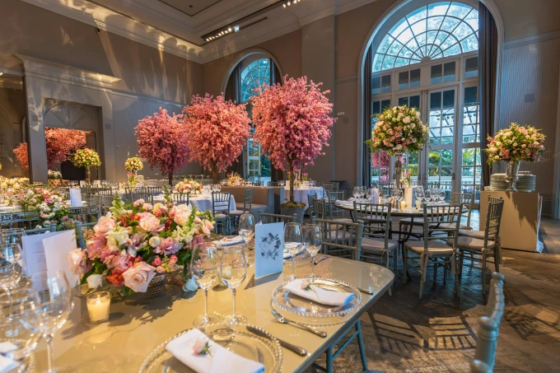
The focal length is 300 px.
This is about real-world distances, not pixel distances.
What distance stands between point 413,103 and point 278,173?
198 inches

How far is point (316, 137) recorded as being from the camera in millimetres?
4530

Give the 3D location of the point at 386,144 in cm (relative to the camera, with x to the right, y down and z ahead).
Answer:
(142, -56, 398)

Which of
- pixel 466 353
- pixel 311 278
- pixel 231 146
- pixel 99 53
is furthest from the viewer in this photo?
pixel 99 53

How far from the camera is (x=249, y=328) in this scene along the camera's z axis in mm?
886

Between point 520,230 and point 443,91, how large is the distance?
5.25 m

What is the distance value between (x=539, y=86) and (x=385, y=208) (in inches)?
239

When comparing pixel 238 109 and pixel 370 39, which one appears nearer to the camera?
pixel 238 109

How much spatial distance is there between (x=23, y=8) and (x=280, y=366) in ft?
38.8

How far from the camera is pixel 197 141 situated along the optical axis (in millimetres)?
6031

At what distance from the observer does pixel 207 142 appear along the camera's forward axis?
595cm

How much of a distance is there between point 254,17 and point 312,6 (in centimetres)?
207

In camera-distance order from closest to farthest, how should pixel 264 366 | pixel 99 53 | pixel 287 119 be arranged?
pixel 264 366, pixel 287 119, pixel 99 53

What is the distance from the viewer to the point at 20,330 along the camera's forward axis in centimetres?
76

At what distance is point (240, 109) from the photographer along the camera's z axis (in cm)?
636

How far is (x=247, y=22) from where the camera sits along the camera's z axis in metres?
10.7

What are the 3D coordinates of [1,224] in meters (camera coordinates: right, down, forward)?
(-3.04, 0.42, 3.34)

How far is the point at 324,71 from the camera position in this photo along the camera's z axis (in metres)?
9.62

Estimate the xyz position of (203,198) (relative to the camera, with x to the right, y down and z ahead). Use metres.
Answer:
(-1.33, 0.22, 5.30)

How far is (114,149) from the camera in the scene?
1037cm

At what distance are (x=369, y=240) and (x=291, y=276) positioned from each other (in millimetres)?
2228

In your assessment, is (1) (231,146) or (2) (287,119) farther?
(1) (231,146)

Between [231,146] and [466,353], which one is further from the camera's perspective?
[231,146]
